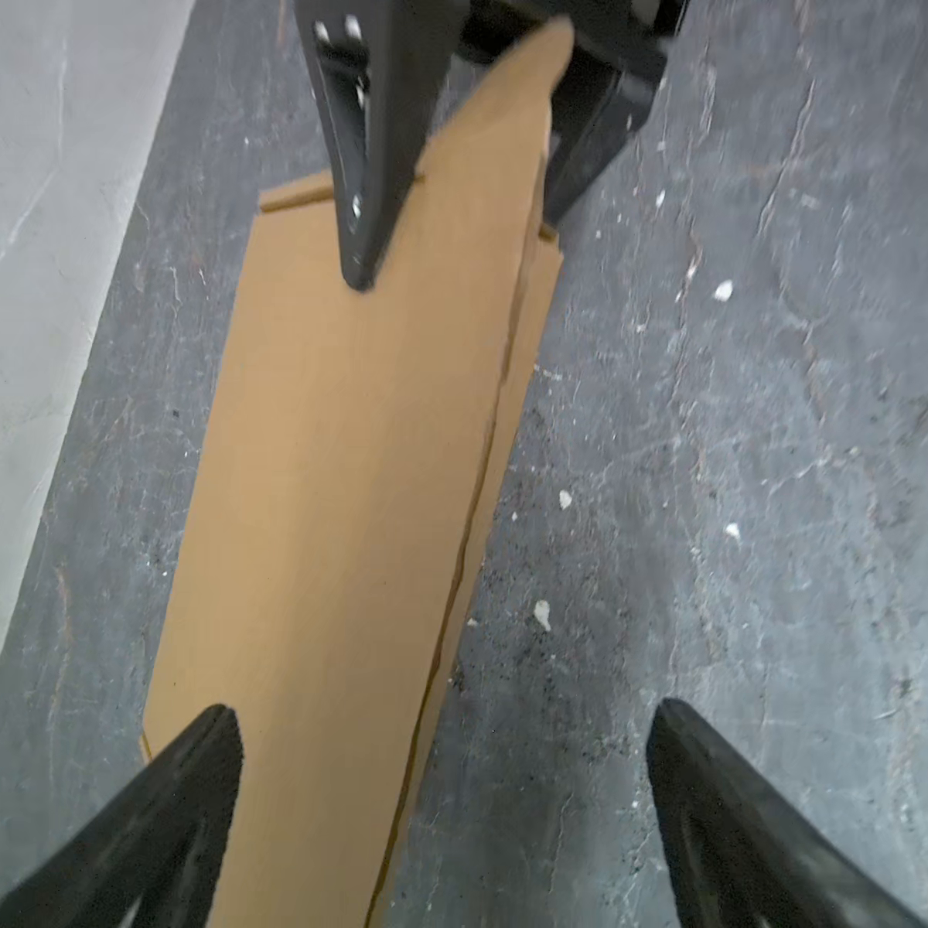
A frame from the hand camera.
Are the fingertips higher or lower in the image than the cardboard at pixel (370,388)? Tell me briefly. The fingertips are lower in the image.
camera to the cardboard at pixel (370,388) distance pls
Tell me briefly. Roughly 15.5 cm.
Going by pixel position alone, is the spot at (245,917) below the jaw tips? Yes.
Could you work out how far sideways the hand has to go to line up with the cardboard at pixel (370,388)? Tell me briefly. 2.0 cm to the left.
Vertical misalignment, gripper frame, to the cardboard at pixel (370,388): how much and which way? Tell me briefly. Go 3.1 cm up.
